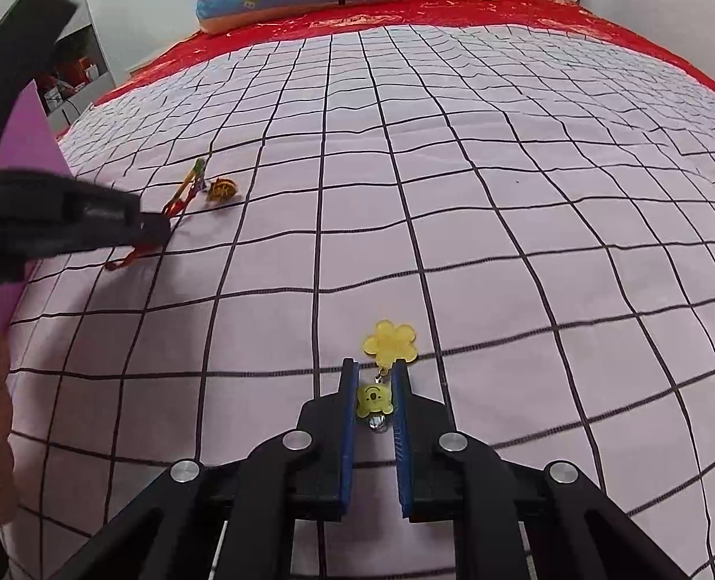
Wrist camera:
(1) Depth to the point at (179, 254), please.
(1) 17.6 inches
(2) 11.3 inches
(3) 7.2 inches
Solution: (3) 7.2 inches
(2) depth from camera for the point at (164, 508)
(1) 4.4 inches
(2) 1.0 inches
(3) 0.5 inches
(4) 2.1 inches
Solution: (4) 2.1 inches
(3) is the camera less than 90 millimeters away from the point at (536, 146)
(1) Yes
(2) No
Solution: (2) No
